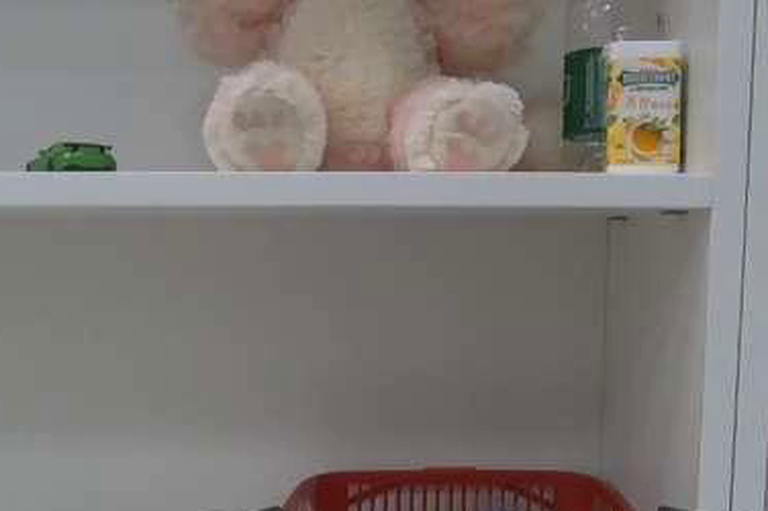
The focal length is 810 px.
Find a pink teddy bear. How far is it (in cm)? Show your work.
Position in the image: (360, 39)
Edge pixels: (178, 4), (534, 4)
Size in the image = 534 − 178 = 356 px
True size ≈ 24.2 cm
Distance from the camera = focal length × true size / size in the image = 810 × 24.2 / 356 = 55.1 cm
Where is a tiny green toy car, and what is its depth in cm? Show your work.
Position in the image: (92, 154)
Edge pixels: (37, 156), (113, 156)
Size in the image = 113 − 37 = 76 px
True size ≈ 4.6 cm
Distance from the camera = focal length × true size / size in the image = 810 × 4.6 / 76 = 49.0 cm
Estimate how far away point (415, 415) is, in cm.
69.0
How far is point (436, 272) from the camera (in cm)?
67.5
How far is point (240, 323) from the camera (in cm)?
67.8
